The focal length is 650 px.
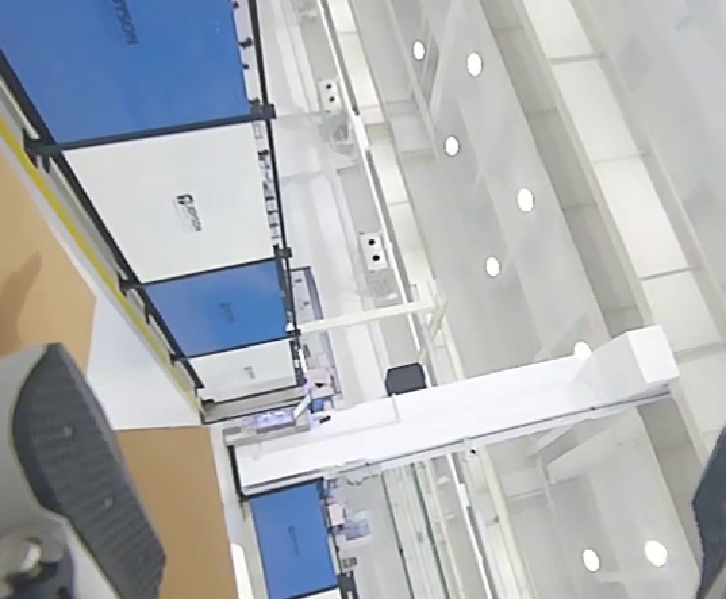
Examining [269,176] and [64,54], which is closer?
[64,54]

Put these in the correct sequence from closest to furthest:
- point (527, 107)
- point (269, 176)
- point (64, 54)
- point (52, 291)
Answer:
1. point (52, 291)
2. point (64, 54)
3. point (269, 176)
4. point (527, 107)

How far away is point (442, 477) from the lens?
7.703 metres

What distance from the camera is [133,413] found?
388.1 centimetres

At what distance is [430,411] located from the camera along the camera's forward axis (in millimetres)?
6046

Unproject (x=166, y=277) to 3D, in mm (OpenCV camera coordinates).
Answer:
(-1228, -135, 4167)

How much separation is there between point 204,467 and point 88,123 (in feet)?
9.082

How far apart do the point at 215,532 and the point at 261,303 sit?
408.9 centimetres

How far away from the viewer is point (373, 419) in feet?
20.156

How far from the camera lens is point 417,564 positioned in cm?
739.4

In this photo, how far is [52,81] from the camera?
9.040ft

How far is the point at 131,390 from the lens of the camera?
154.54 inches

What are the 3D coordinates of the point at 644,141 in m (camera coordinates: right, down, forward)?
(2.498, -1.411, 5.729)

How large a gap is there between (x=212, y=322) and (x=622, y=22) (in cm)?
444.4

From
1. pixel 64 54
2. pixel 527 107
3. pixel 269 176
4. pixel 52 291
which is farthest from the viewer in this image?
pixel 527 107

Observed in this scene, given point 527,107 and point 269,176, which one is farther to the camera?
point 527,107

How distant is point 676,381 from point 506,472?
9.385 ft

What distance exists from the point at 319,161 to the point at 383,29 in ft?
6.762

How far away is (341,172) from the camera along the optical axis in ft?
25.987

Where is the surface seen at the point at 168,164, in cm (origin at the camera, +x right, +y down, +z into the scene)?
(-95.9, -66.8, 331.9)

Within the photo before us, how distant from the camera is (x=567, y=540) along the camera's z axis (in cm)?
689.8

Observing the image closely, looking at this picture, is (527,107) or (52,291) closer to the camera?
(52,291)

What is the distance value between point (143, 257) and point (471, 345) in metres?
4.741
